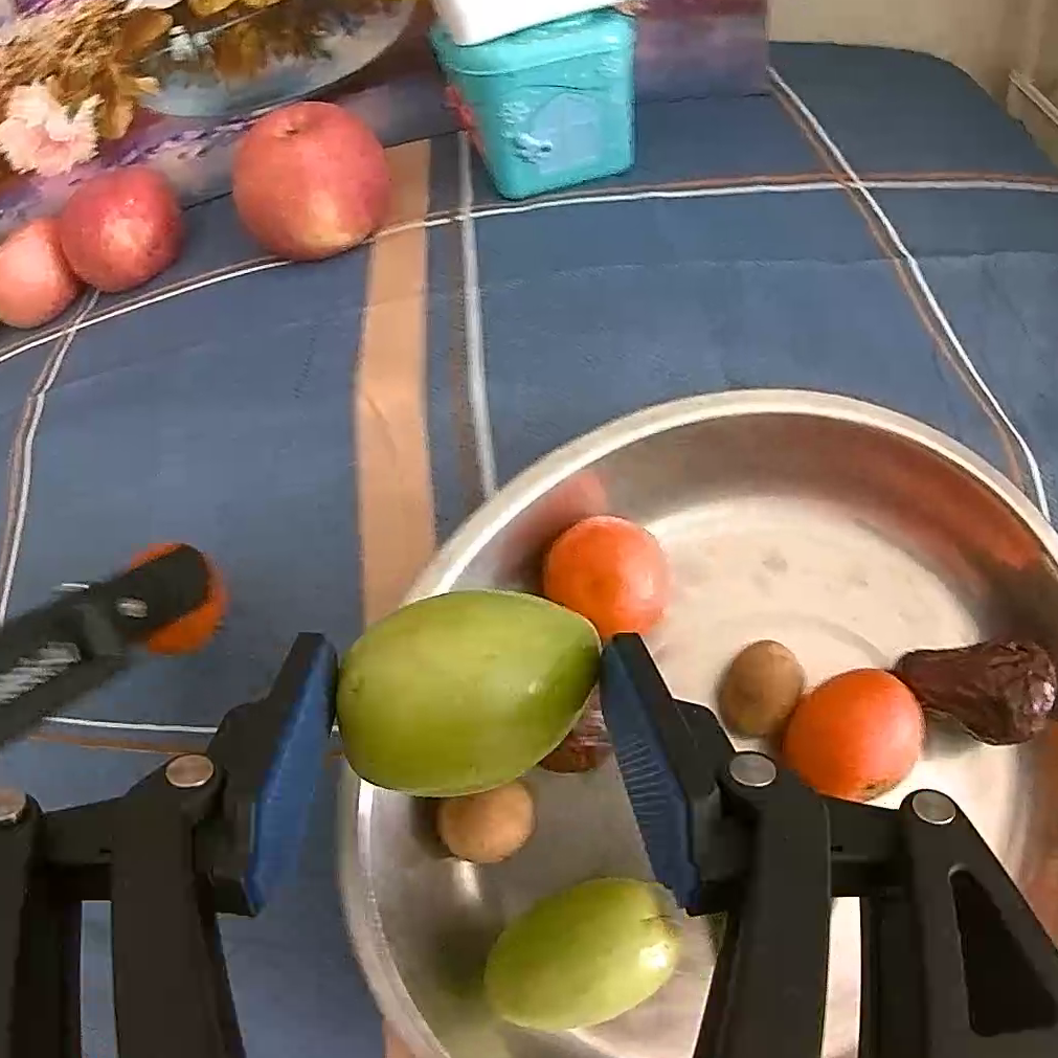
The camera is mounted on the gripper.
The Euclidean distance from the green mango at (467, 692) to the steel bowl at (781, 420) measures 131 mm.
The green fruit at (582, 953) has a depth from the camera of 120 mm.
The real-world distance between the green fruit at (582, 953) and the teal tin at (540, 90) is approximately 301 mm.
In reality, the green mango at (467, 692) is 47 mm wide.
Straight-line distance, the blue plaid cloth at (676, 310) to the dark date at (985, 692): 173 mm.
